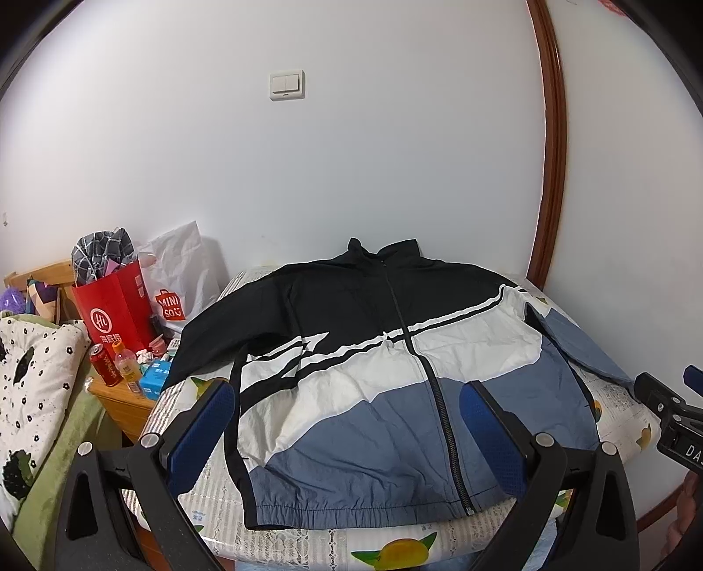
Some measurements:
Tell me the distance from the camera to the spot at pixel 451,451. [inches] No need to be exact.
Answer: 10 inches
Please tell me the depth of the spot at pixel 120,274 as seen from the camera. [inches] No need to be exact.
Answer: 20 inches
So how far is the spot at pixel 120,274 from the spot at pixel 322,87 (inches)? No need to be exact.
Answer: 28 inches
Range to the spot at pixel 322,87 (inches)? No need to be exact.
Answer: 20 inches
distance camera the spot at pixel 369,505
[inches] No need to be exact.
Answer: 8 inches
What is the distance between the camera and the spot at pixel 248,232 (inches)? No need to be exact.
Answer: 27 inches
